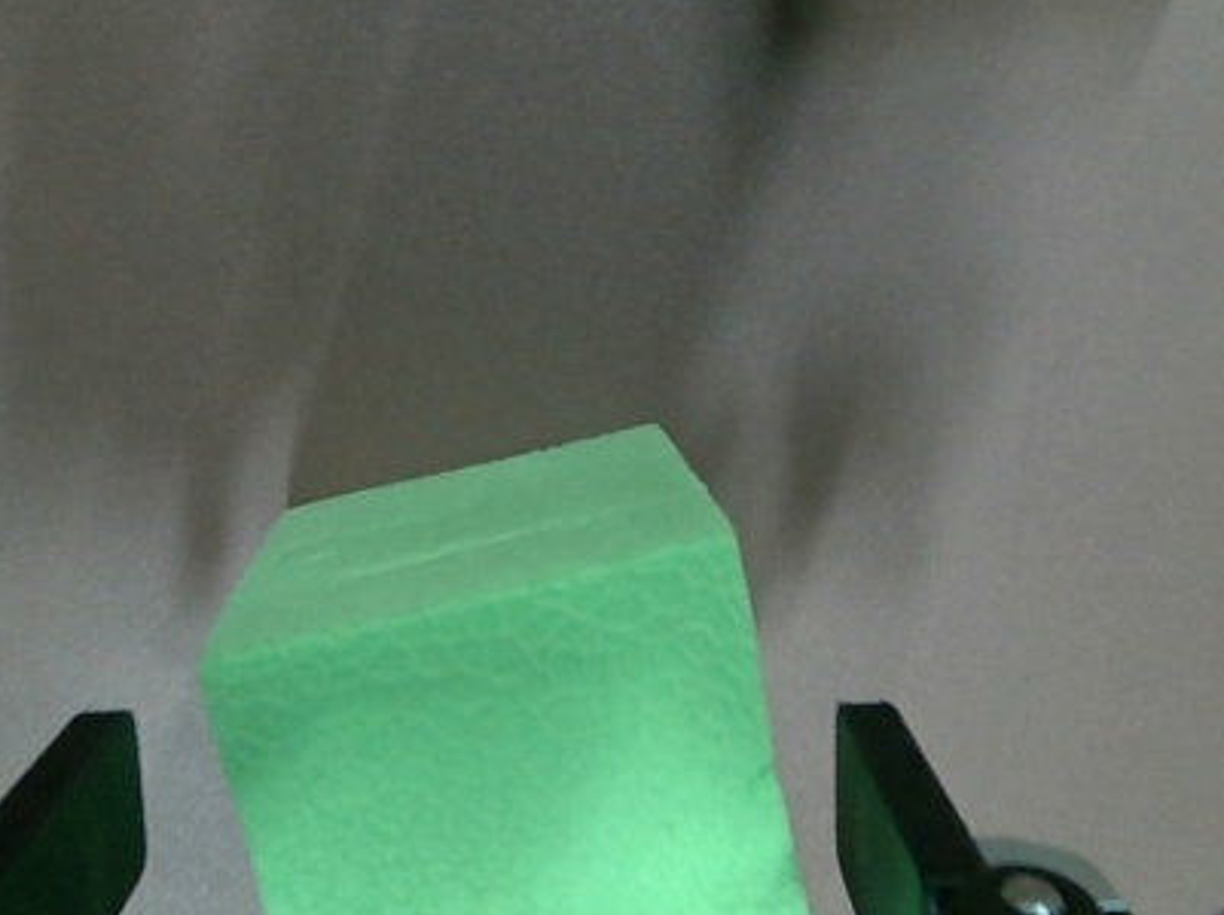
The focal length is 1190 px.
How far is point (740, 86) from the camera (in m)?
0.181
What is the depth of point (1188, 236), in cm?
18.9
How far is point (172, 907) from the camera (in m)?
0.188
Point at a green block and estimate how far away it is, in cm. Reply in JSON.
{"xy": [483, 684], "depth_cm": 12.8}
